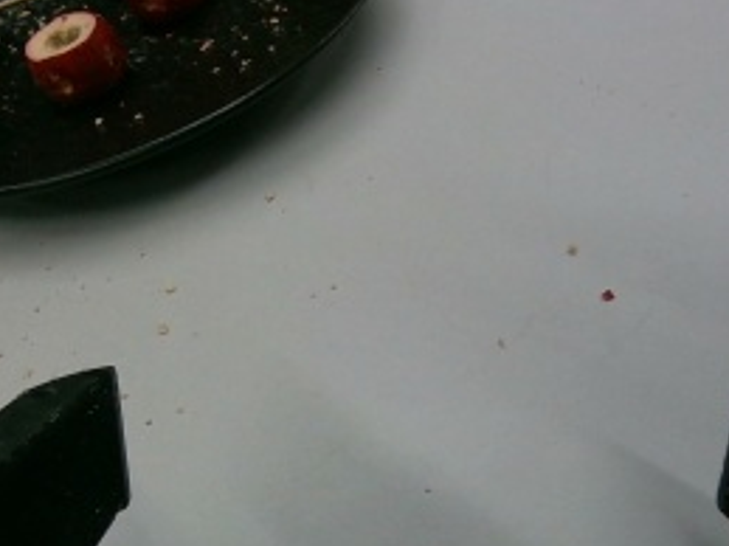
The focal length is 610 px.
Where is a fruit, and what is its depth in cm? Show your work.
Location: (71, 52)
Edge pixels: (35, 77), (116, 37)
Apparent size = √((116 - 35)² + (77 - 37)²) = 90 px
Real size ≈ 2.9 cm
Distance = focal length × real size / apparent size = 610 × 2.9 / 90 = 19.7 cm
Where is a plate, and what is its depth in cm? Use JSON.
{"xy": [52, 133], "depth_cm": 19.7}
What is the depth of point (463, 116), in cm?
18.2
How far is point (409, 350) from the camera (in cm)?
13.8
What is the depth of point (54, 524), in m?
0.070
